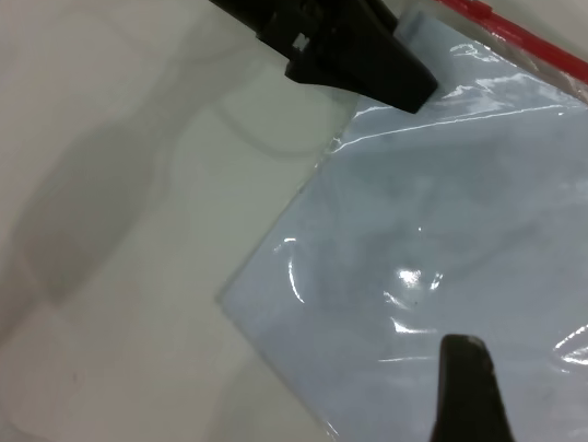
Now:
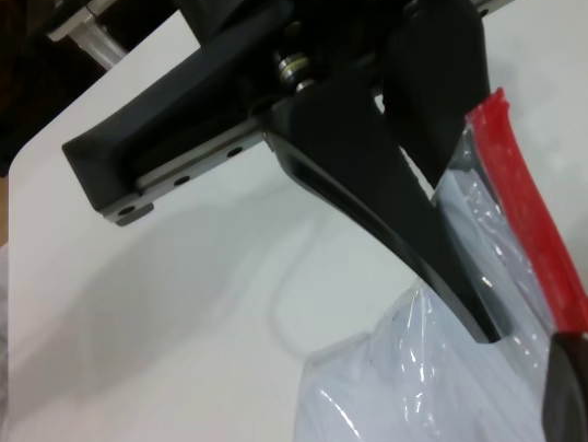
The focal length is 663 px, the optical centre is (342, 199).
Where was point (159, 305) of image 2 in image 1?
[105, 247]
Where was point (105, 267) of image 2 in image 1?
[38, 230]
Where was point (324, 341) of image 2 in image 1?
[261, 235]
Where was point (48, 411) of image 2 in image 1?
[29, 359]
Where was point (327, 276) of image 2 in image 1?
[249, 186]
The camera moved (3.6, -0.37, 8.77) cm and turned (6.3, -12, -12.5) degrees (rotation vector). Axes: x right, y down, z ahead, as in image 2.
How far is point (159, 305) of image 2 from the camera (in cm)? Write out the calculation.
Same point in image 1: (105, 247)
Lens distortion: small
Without the rotation = (105, 247) rotated by (-6.3, 12, 12.5) degrees = (238, 281)
Disparity in x = 238 - 159 = 79 px
Pixels from centre = 238 - 342 = -104 px
Depth = (focal length × move right - pixels from centre × move ahead) / disparity = (663 × 3.6 - (-104) × 8.77) / 79 = (2386.8 - (-912.08)) / 79 = 3298.88 / 79 = 41.8 cm
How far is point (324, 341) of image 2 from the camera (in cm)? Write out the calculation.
Same point in image 1: (261, 235)
Lens distortion: small
Without the rotation = (261, 235) rotated by (-6.3, 12, 12.5) degrees = (385, 305)
Disparity in x = 385 - 324 = 61 px
Pixels from centre = 385 - 342 = 43 px
Depth = (focal length × move right - pixels from centre × move ahead) / disparity = (663 × 3.6 - 43 × 8.77) / 61 = (2386.8 - 377.11) / 61 = 2009.69 / 61 = 32.9 cm
